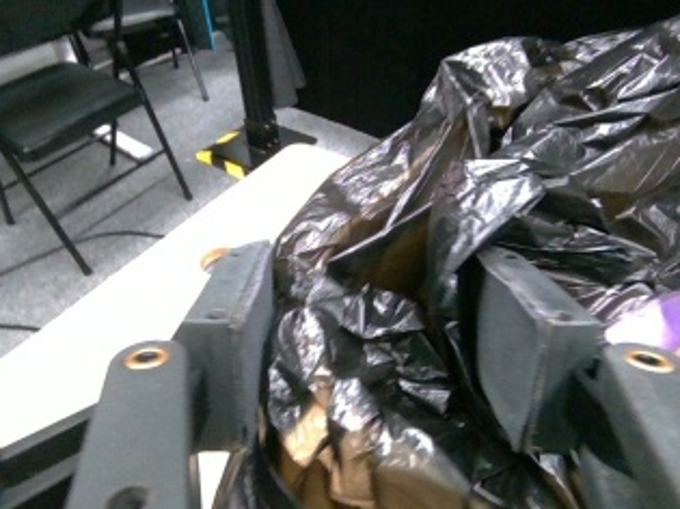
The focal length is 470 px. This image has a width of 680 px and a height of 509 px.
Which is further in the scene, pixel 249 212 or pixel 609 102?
pixel 249 212

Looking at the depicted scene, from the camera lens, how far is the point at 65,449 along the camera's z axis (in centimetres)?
6.1

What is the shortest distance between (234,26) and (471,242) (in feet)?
5.443

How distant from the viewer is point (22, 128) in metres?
1.185

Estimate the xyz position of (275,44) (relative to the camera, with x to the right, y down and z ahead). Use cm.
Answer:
(-21.8, -70.7, 156.8)

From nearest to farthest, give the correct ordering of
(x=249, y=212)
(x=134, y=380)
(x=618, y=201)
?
(x=134, y=380) → (x=618, y=201) → (x=249, y=212)

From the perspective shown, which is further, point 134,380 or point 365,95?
point 365,95

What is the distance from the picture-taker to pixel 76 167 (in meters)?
1.795

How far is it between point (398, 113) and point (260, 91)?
1.654 ft

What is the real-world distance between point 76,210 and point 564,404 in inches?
72.12

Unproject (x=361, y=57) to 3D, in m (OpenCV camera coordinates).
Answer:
(0.066, -0.610, 1.448)

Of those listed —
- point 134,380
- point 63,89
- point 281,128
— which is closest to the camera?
point 134,380

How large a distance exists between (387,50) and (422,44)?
4.91 inches

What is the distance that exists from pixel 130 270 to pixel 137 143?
1522mm

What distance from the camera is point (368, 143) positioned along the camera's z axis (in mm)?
1686

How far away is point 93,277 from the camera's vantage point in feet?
4.565

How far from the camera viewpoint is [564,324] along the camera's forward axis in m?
0.069

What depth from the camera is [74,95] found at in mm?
1311

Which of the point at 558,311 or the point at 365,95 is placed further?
the point at 365,95

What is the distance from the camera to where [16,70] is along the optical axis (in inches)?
59.83

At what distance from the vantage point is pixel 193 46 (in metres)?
2.347

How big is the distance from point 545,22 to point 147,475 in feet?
4.058

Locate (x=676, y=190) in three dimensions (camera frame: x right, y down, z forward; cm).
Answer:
(8.3, -1.6, 11.6)
